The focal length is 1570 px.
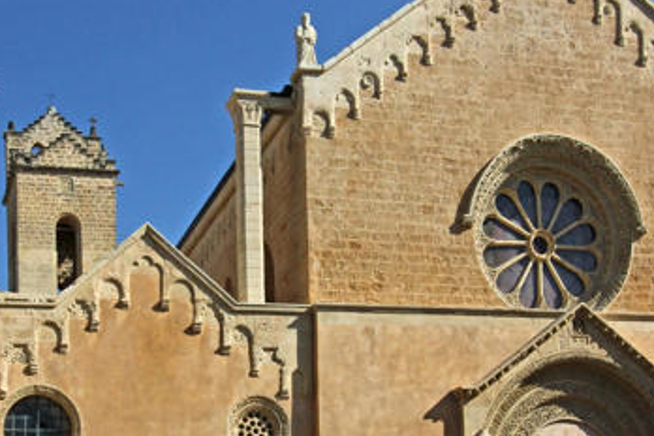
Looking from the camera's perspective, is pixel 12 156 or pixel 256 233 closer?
pixel 256 233

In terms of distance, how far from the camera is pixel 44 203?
4454 centimetres

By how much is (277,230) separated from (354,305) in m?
2.50

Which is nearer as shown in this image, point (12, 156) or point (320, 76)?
point (320, 76)

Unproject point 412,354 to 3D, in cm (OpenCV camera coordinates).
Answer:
(143, 228, 2618)

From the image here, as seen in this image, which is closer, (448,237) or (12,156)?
(448,237)

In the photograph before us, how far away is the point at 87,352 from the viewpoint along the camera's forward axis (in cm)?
2458

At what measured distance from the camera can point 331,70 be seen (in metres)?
26.6

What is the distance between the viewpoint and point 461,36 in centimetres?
2765

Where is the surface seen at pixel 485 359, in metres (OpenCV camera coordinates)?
(2.70, 2.41, 26.66)

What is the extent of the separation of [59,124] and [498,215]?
21.3 meters

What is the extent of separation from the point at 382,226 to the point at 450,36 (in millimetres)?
3617

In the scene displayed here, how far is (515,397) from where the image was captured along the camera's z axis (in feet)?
87.0

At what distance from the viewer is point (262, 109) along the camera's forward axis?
26.8 meters

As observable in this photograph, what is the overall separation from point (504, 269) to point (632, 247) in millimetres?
2417

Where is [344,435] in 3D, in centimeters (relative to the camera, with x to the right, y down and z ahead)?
(30, 355, 2551)

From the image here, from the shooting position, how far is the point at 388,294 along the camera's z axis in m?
26.4

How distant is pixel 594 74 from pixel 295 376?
26.1 ft

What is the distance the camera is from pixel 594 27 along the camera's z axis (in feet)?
94.3

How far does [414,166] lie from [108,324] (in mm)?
5997

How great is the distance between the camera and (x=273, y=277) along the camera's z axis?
92.6 feet
